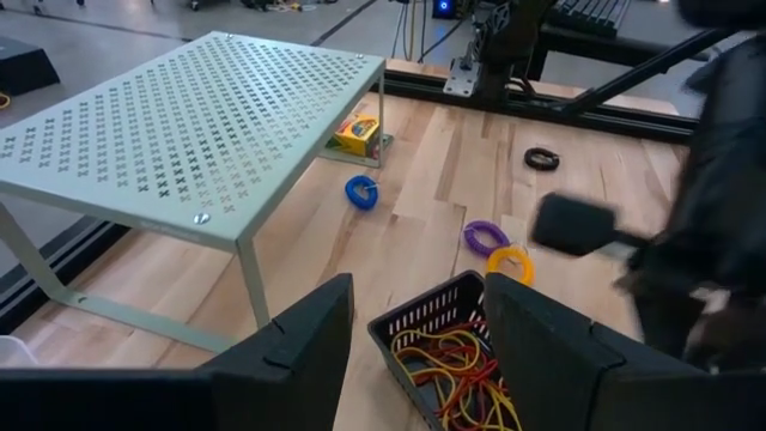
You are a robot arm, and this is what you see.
In the direction the gripper is pointing, how far off is the basket seen at (448, 307)?
Answer:
7.9 inches.
Determine whether the basket seen at (448, 307) is positioned to the right of the gripper in the frame.
Answer:
Yep.
How far should the fingers shift up or down, in the wrist frame, to be in line with the basket seen at (448, 307)?
Answer:
Down 5.3 inches.
